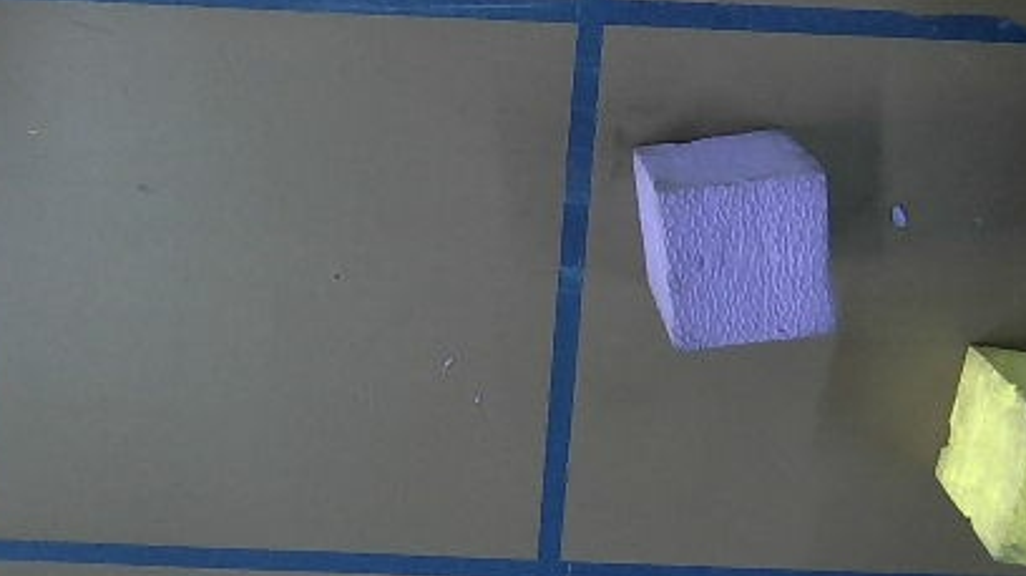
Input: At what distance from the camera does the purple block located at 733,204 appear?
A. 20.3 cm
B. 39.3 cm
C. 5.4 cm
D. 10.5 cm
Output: B.
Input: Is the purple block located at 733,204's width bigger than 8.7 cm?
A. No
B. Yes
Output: A.
